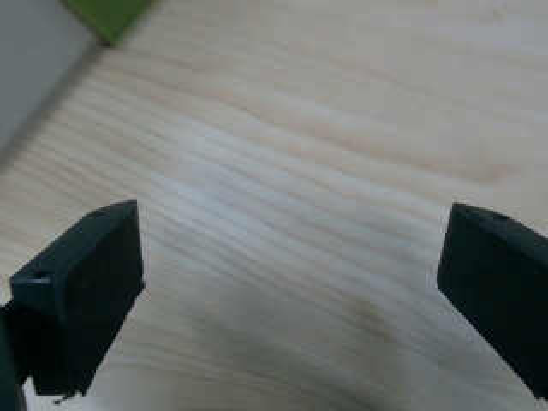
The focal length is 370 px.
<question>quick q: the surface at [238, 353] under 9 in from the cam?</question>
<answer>Yep</answer>
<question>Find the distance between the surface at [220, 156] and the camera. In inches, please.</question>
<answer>About 5.8 in</answer>
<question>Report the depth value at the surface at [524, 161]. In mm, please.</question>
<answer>About 151 mm</answer>
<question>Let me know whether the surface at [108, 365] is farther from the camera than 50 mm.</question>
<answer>Yep</answer>
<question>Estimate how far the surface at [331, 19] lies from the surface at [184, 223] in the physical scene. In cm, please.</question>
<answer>About 13.3 cm</answer>
